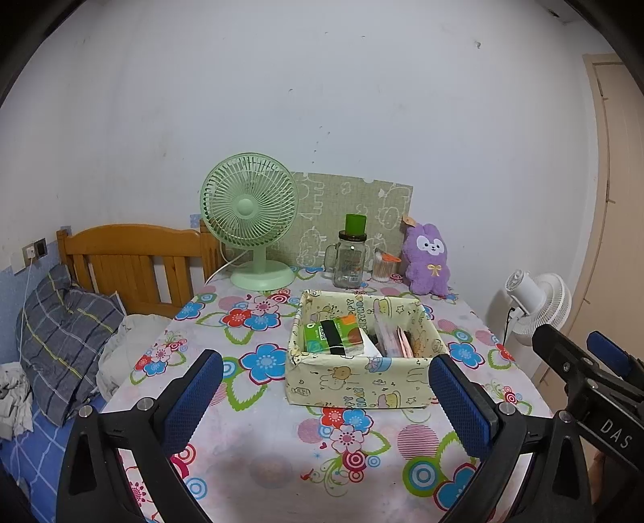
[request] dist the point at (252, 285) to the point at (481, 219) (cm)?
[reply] 76.4 centimetres
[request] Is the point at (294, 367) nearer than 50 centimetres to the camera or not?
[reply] Yes
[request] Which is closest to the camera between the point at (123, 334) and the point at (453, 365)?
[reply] The point at (453, 365)
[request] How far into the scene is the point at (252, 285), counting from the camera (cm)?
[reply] 59.8 centimetres
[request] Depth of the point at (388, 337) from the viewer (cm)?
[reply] 33.8 centimetres
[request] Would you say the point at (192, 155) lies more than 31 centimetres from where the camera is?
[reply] Yes
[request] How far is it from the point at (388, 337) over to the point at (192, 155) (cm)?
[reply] 73.7 centimetres
